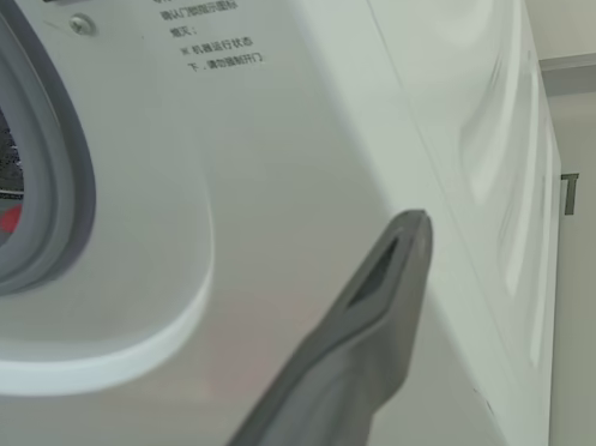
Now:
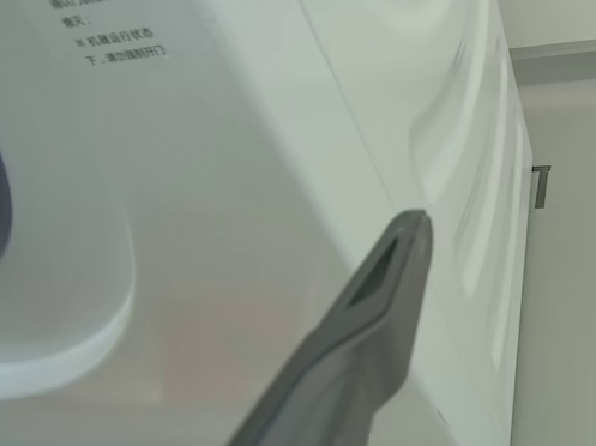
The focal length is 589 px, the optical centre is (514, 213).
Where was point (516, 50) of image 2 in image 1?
[545, 62]
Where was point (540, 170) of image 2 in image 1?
[568, 178]
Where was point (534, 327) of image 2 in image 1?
[567, 331]
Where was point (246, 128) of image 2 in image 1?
[329, 129]
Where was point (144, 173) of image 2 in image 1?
[230, 172]
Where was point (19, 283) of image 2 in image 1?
[95, 281]
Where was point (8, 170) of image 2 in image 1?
[97, 173]
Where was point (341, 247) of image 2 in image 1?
hidden
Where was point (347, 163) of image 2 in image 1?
[411, 164]
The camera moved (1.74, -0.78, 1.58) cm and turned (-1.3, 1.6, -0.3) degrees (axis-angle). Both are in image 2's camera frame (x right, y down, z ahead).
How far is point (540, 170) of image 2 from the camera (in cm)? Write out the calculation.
Same point in image 1: (568, 178)
Lens distortion: small
With the camera's turn undone = (568, 178) rotated by (1.3, -1.6, 0.3) degrees = (552, 165)
Disparity in x = 552 - 540 = 12 px
Pixels from centre = 552 - 514 = 38 px
Depth = (focal length × move right - pixels from centre × move ahead) / disparity = (589 × 1.74 - 38 × 1.58) / 12 = (1024.86 - 60.04) / 12 = 964.82 / 12 = 80.4 cm
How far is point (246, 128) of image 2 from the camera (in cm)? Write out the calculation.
Same point in image 1: (329, 129)
Lens distortion: small
With the camera's turn undone = (329, 129) rotated by (1.3, -1.6, 0.3) degrees = (311, 113)
Disparity in x = 311 - 246 = 65 px
Pixels from centre = 311 - 514 = -203 px
Depth = (focal length × move right - pixels from centre × move ahead) / disparity = (589 × 1.74 - (-203) × 1.58) / 65 = (1024.86 - (-320.74)) / 65 = 1345.6 / 65 = 20.7 cm
